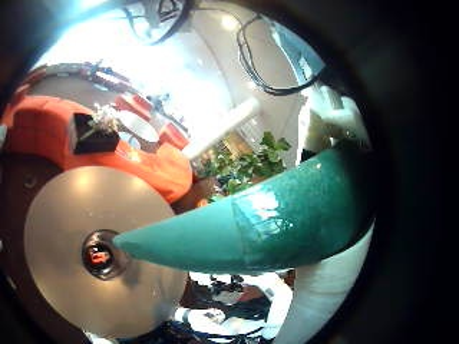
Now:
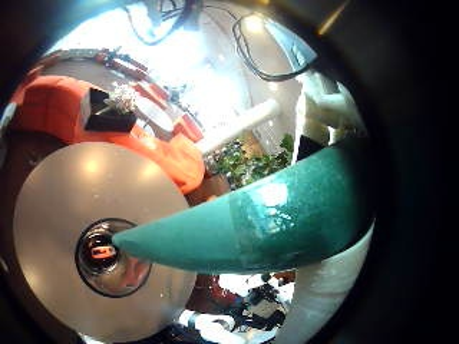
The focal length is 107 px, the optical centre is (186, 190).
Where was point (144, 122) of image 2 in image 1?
[129, 135]
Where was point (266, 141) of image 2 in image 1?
[251, 139]
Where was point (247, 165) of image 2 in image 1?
[232, 166]
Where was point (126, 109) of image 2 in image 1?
[110, 129]
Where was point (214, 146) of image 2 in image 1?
[201, 151]
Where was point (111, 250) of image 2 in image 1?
[106, 255]
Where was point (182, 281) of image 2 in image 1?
[172, 279]
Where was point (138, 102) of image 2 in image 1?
[122, 117]
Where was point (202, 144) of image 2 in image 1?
[189, 149]
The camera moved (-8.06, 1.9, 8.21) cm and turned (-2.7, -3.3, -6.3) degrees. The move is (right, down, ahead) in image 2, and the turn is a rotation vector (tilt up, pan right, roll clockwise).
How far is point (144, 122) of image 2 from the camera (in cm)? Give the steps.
Match in image 1: (129, 135)
Lens distortion: too large to triangulate
Estimated depth: about 207.7 cm
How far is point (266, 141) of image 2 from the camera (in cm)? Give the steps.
Match in image 1: (251, 139)
Lens distortion: too large to triangulate
Estimated depth: about 421.0 cm
